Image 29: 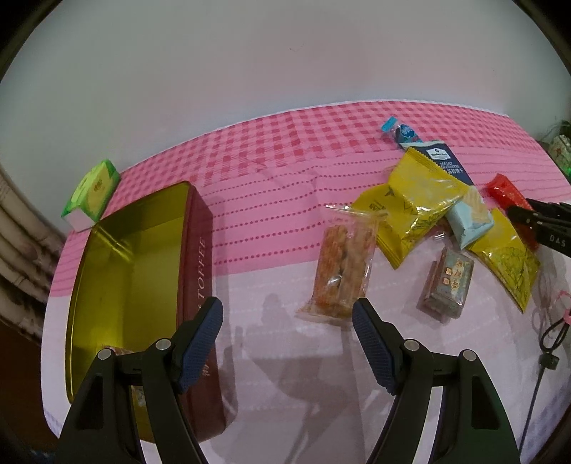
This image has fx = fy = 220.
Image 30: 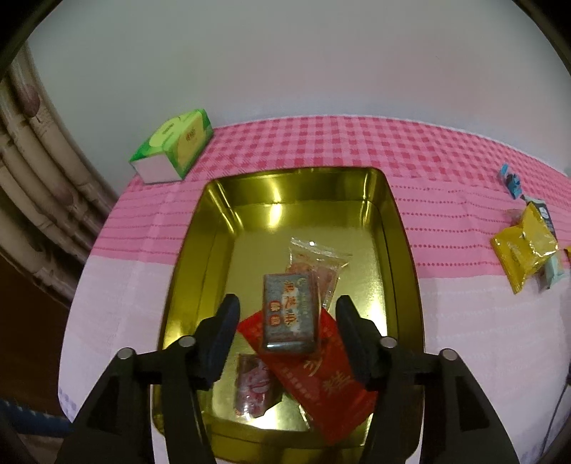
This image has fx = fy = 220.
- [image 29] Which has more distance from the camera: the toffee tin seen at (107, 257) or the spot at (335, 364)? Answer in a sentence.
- The farther one is the toffee tin seen at (107, 257).
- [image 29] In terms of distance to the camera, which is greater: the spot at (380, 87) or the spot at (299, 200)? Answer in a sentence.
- It would be the spot at (380, 87).
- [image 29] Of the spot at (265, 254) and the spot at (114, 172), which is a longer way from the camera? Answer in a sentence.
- The more distant is the spot at (114, 172).
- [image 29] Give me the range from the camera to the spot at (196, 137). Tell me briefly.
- 368 millimetres from the camera.
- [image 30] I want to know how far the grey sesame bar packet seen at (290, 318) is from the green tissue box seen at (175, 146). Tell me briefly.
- Just about 291 millimetres.
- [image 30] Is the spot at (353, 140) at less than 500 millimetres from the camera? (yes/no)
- Yes.
